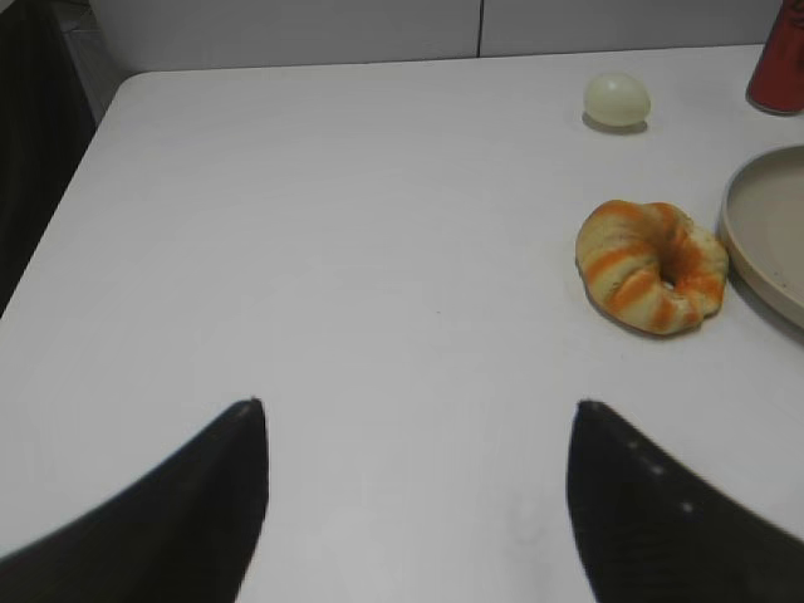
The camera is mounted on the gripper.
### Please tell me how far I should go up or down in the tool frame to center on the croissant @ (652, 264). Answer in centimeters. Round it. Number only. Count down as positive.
6

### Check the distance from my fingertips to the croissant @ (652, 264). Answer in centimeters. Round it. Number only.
35

